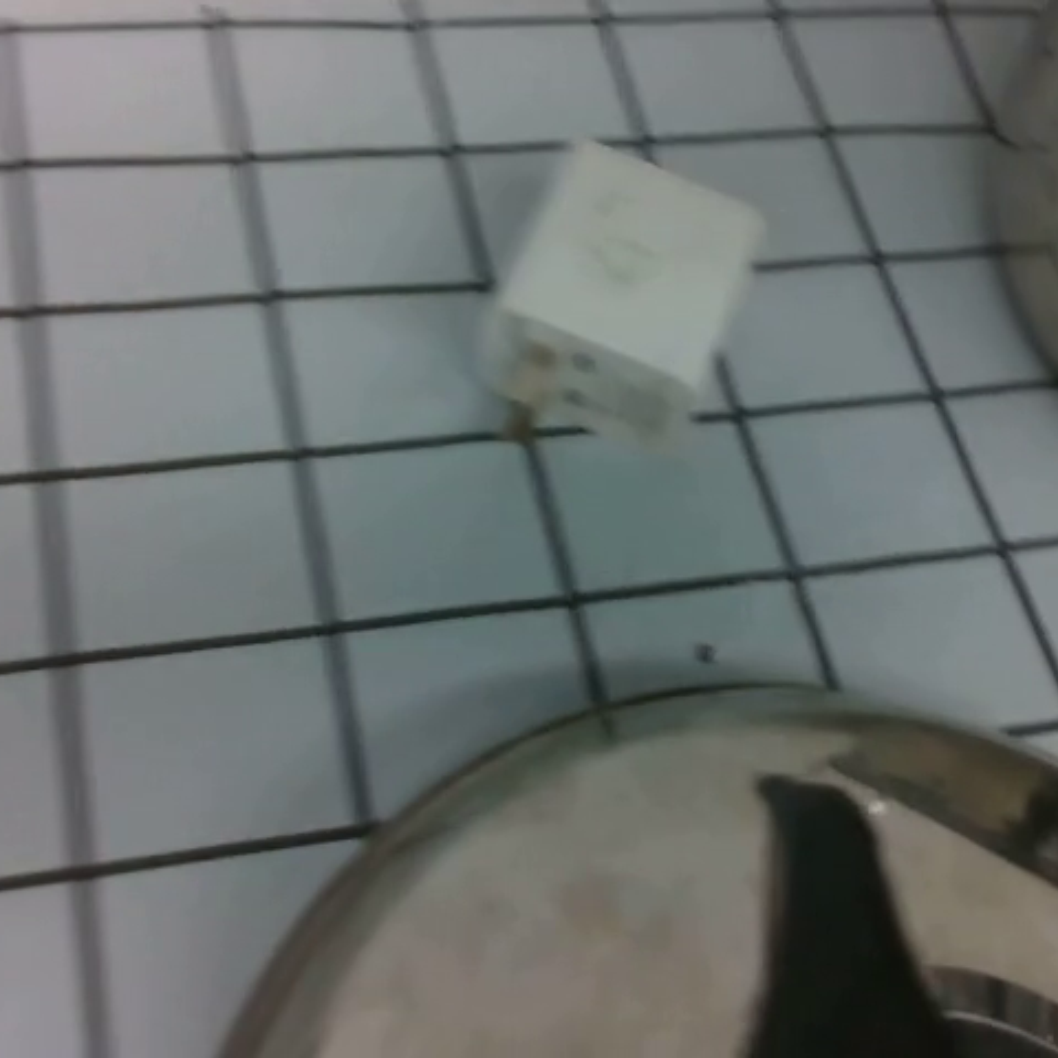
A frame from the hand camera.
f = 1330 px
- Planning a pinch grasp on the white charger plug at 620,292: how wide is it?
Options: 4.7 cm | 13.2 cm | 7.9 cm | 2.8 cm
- 4.7 cm
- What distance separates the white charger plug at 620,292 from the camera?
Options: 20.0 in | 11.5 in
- 11.5 in
